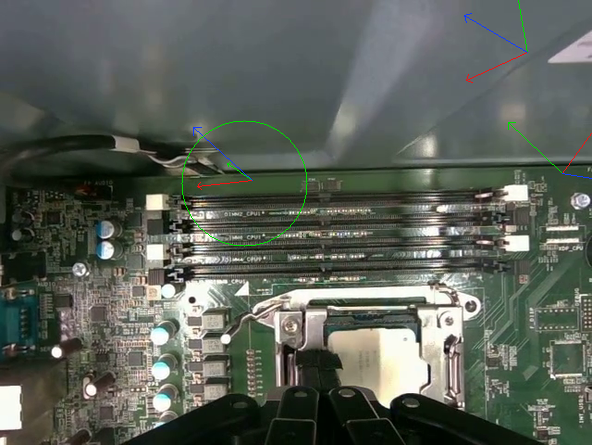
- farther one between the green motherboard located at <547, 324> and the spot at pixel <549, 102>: the green motherboard located at <547, 324>
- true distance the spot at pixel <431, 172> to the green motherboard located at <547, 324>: 90 mm
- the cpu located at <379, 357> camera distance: 160 mm
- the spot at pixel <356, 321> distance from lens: 162 mm
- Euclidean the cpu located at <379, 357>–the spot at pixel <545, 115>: 111 mm
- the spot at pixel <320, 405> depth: 120 mm
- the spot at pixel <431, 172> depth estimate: 166 mm
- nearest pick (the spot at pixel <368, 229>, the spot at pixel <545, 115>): the spot at pixel <545, 115>
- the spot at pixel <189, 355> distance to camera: 167 mm
